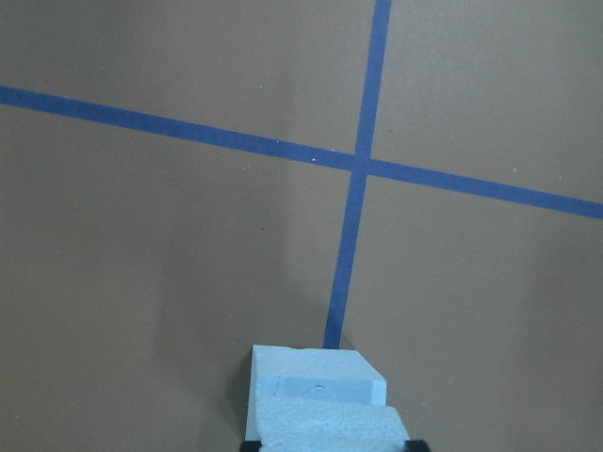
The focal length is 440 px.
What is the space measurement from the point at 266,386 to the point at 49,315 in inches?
5.14

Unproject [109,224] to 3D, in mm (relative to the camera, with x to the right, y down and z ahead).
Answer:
(-106, -2, 243)

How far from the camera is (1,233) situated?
23.5cm

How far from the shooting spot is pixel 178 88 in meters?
0.249

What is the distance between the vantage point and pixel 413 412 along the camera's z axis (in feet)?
0.864

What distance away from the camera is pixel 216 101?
25.2cm

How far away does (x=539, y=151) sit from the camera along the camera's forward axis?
0.911 ft

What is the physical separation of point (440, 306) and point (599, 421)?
13.2 centimetres

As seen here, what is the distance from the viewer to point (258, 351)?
0.787ft

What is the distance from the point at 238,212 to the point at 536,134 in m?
0.194

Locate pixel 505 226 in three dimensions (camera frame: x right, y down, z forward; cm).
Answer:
(12.8, -0.1, 27.4)

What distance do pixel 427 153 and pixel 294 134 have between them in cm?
8.2

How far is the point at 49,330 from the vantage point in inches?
9.35

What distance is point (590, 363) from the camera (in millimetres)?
279

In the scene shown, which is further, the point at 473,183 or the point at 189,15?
the point at 473,183

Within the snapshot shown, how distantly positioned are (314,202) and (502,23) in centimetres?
16.7

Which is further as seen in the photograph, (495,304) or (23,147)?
(495,304)

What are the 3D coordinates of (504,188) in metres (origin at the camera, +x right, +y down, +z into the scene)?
(0.127, -0.025, 0.274)

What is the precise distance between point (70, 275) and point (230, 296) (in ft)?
0.288

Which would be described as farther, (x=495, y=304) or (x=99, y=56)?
(x=495, y=304)

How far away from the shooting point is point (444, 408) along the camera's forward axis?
26.6 cm
